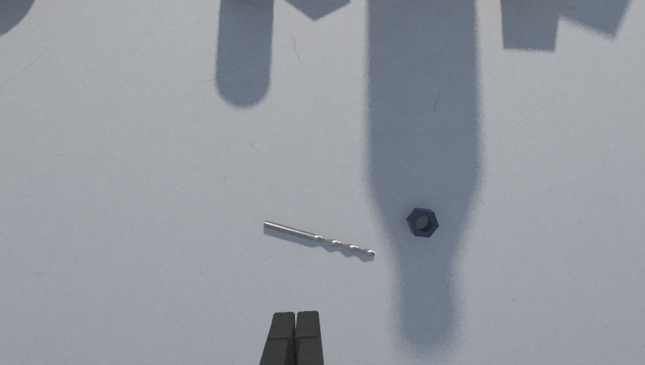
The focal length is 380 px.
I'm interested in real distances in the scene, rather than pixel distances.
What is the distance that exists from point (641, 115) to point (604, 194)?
0.053 metres

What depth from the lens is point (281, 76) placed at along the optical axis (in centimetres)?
22.3

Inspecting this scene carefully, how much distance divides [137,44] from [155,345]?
0.604 ft

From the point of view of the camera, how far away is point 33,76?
21.6cm

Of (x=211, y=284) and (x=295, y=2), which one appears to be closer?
(x=295, y=2)

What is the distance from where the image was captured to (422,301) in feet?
0.814

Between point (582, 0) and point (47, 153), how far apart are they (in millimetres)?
327

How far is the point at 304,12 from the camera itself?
219 millimetres

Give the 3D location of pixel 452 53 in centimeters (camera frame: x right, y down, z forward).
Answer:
(7.7, -7.6, 22.6)

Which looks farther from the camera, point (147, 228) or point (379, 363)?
point (379, 363)

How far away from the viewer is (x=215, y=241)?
0.235 m

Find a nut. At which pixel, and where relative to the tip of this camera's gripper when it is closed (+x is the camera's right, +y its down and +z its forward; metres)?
(430, 225), offset (0.076, -0.032, 0.091)

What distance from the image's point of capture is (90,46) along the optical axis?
21.5cm

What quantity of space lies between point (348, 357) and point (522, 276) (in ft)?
0.412

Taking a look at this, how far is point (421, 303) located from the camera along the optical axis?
0.248 m

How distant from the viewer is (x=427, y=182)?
9.32 inches

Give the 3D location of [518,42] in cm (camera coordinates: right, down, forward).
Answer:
(11.6, -8.3, 22.7)
